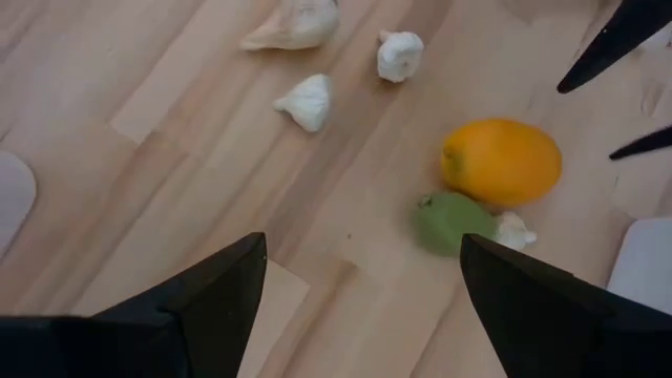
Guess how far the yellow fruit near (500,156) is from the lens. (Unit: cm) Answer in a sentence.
The yellow fruit near (500,156) lies at roughly 20.8 cm from the camera.
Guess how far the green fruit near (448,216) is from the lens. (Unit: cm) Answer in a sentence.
The green fruit near (448,216) lies at roughly 20.9 cm from the camera.
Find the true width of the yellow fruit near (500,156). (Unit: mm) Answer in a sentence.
The physical width of the yellow fruit near (500,156) comes out to 75 mm.
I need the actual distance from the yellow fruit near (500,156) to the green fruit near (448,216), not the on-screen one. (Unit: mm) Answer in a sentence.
A string stretched from the yellow fruit near (500,156) to the green fruit near (448,216) would measure 48 mm.
